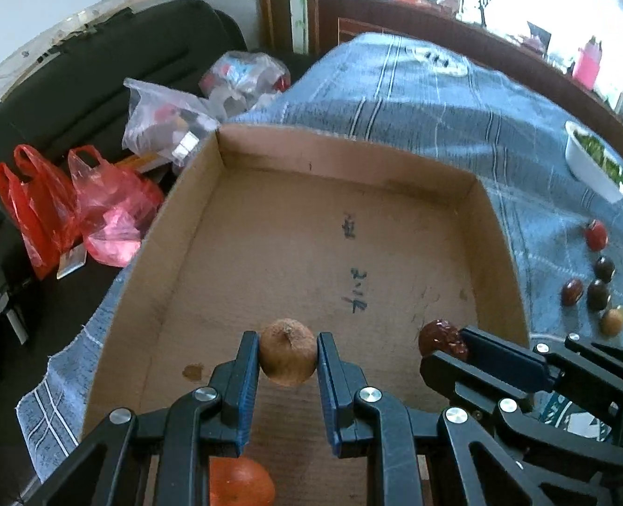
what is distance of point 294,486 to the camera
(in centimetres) 10.2 centimeters
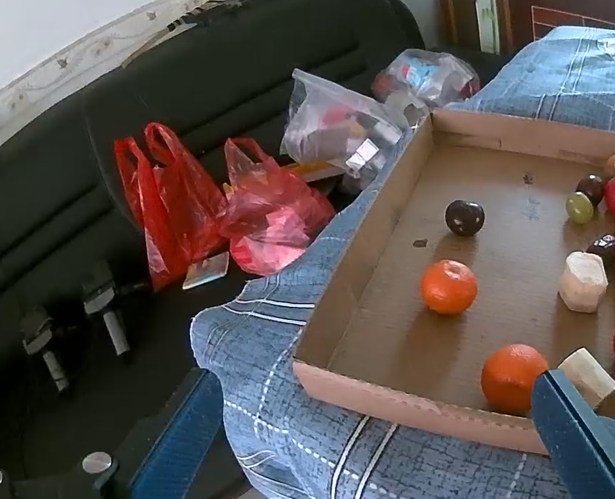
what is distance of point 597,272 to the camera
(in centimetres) 21.8 centimeters
